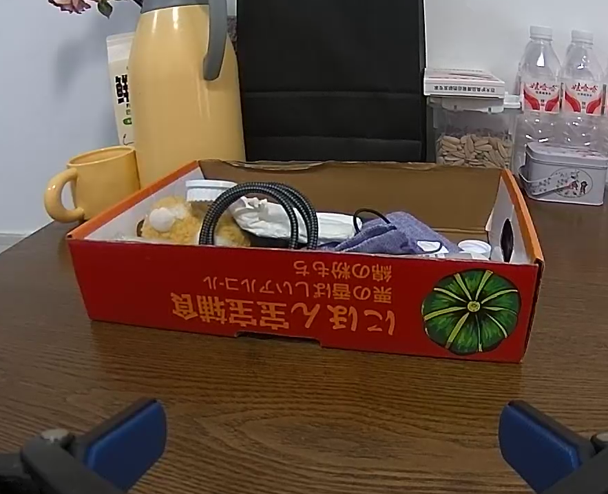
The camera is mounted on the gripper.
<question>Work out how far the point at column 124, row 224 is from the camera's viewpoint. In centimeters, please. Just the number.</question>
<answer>42.0</answer>
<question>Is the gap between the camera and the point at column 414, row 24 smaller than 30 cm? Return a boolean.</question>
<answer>false</answer>
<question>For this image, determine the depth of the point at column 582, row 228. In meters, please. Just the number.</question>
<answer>0.511</answer>
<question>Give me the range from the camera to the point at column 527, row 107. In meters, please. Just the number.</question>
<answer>0.639</answer>
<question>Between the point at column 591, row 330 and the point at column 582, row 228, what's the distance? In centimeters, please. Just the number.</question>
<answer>22.5</answer>
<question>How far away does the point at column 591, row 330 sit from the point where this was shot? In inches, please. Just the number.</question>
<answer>12.9</answer>
